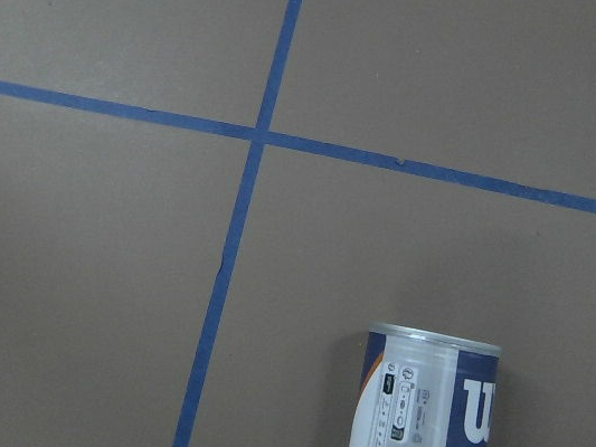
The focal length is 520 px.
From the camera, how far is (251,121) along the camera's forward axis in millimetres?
379

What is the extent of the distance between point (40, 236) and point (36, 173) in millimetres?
46

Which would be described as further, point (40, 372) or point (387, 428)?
point (40, 372)

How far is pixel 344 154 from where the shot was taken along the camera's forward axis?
37.0 cm

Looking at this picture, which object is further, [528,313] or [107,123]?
[107,123]

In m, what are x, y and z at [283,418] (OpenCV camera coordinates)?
(-0.009, 0.126, 0.339)

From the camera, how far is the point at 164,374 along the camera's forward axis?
1.142 feet

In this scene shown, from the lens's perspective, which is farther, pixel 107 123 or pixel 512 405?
pixel 107 123

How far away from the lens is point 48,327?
1.174 ft

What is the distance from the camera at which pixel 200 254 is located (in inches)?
14.25

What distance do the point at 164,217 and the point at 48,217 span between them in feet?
0.271

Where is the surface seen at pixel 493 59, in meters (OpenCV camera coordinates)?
(0.145, -0.122, 0.379)

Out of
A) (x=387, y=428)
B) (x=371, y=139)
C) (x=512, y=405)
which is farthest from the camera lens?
(x=371, y=139)

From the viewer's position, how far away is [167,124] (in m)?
0.381

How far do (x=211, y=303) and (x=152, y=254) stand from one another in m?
0.054

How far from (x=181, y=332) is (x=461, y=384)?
0.183 m

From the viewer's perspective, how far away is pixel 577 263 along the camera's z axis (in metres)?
0.348

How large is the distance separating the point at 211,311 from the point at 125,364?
2.60 inches

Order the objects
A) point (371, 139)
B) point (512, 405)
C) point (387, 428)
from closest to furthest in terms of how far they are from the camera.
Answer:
point (387, 428)
point (512, 405)
point (371, 139)

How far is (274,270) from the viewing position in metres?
0.357

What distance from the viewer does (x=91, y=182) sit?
0.375 m

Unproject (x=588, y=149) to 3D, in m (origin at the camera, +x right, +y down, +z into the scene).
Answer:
(0.208, -0.053, 0.363)

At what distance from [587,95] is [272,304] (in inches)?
10.76
